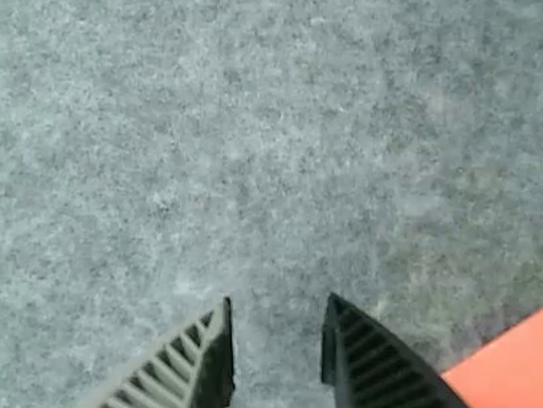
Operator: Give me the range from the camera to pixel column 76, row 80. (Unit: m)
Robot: 0.179 metres
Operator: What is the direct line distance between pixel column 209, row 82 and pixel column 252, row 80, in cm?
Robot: 1.2 centimetres
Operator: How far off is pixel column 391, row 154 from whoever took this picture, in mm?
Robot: 172 millimetres
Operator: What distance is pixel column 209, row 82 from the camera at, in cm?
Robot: 17.7 centimetres
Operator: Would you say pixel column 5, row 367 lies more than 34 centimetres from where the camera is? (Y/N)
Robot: N
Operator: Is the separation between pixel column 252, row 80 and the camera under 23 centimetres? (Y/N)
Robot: Y
